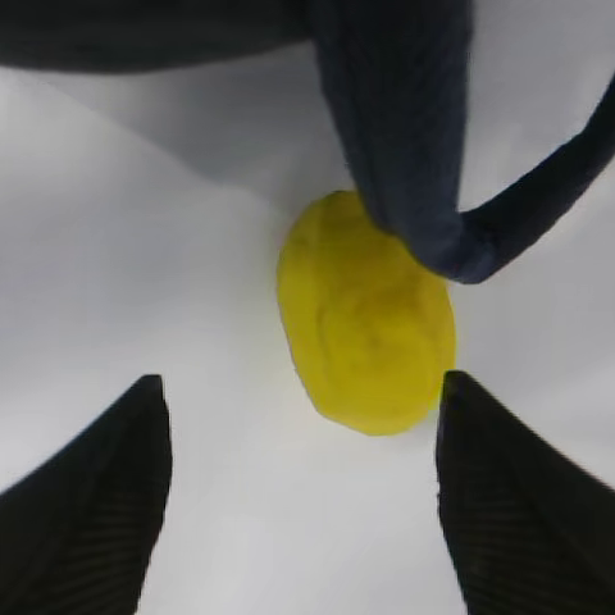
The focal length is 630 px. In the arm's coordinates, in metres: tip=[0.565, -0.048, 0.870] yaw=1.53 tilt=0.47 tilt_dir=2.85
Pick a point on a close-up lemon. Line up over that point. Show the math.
Close-up lemon: pixel (367, 322)
Where the gripper would land: (261, 365)
Offset right in the image: about 0.026 m
Offset up in the image: about 0.016 m
Image right, in the arm's axes = (cos(yaw), sin(yaw)) = (cos(1.53), sin(1.53)) = (0.041, 0.999)
Image up, in the arm's axes = (-sin(yaw), cos(yaw)) = (-0.999, 0.041)
Move = offset right * image right + offset up * image up = 0.026 * (0.041, 0.999) + 0.016 * (-0.999, 0.041) = (-0.015, 0.027) m
New position = tip + move = (0.565, -0.048) + (-0.015, 0.027) = (0.550, -0.021) m
Distance to move = sqrt((-0.015)^2 + 0.027^2) = 0.031 m
Lined up before moving (within 0.02 m)? 0.031 >= 0.02, so no
